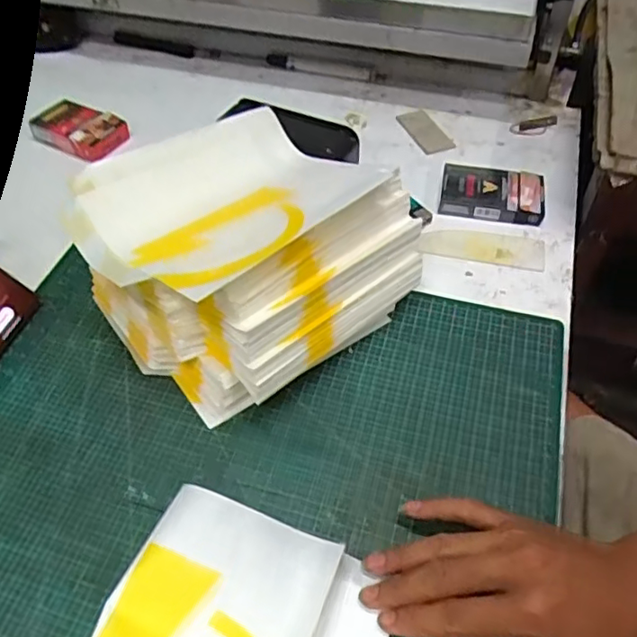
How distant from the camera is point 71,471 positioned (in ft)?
1.360

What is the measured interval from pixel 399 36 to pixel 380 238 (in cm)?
34.9

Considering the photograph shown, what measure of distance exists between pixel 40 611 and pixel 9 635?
19 mm

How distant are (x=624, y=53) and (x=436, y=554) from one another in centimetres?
60.3

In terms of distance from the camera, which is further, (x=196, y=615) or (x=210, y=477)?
(x=210, y=477)

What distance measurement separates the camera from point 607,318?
1002 millimetres

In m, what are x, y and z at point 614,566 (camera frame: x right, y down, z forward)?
(0.161, 0.135, 0.322)

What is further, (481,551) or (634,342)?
(634,342)

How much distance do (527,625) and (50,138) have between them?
2.148 ft

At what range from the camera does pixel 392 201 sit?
1.494ft

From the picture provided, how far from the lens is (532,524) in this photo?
13.63 inches

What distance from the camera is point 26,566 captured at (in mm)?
371

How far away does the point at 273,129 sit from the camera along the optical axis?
1.768ft

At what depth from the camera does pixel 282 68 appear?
810 millimetres

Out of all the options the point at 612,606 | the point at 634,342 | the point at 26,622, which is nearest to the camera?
the point at 612,606

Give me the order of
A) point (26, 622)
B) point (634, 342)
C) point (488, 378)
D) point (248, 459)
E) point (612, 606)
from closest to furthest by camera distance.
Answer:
point (612, 606)
point (26, 622)
point (248, 459)
point (488, 378)
point (634, 342)

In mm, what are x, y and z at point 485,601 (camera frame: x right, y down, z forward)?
(88, 149, 312)

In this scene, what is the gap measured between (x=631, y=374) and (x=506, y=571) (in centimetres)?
112.5

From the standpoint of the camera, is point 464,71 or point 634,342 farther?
point 634,342

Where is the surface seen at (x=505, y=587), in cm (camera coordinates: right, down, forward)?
(9.9, 14.3, 31.5)

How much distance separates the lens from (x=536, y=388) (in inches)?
17.75

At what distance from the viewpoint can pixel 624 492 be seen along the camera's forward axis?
1.609 feet

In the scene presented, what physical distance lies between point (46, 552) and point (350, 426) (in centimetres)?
21.5
